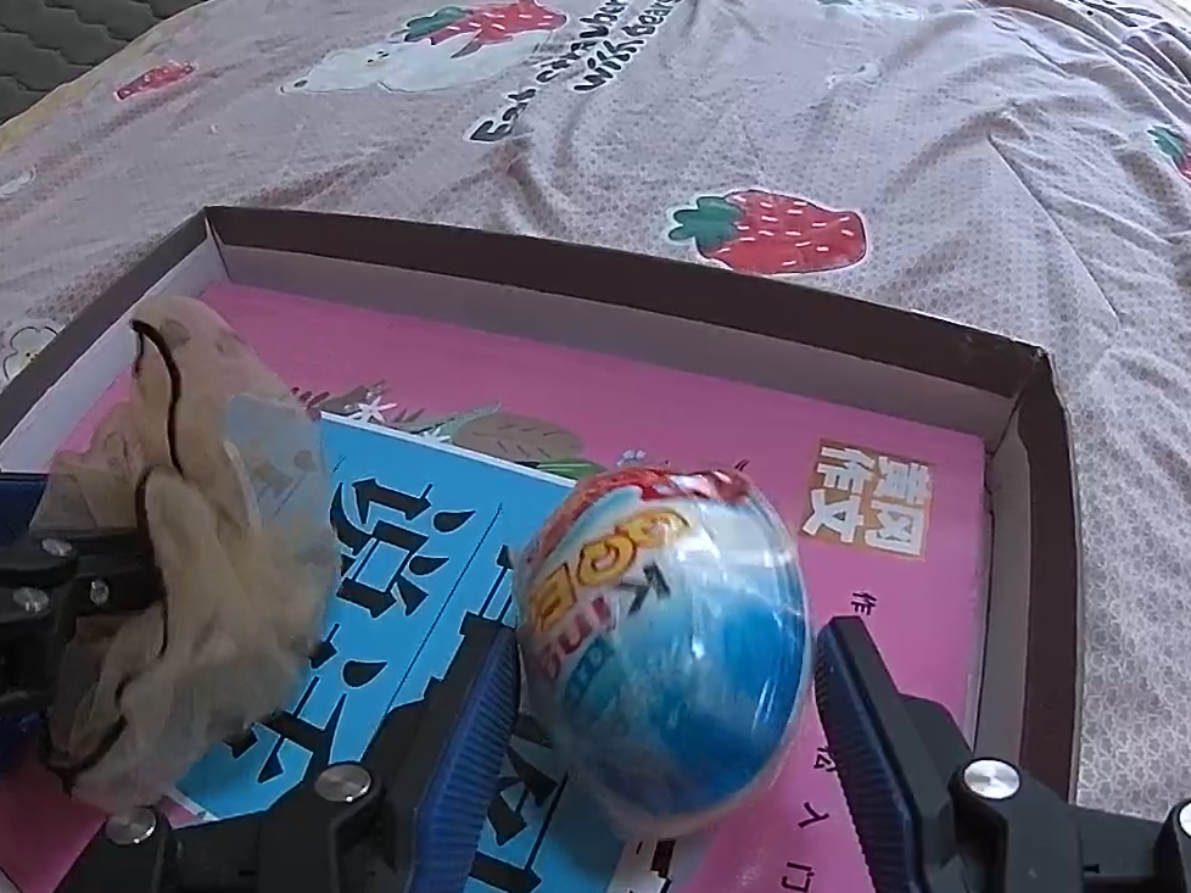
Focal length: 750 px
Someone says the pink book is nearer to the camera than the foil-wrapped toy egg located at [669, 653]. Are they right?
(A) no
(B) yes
(A)
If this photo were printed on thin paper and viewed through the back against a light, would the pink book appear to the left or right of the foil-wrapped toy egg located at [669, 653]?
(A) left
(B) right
(A)
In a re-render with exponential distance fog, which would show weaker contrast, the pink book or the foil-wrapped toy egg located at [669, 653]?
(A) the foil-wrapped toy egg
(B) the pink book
(B)
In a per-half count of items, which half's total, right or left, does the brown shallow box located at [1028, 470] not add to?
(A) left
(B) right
(A)
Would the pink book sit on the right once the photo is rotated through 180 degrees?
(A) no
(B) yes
(A)
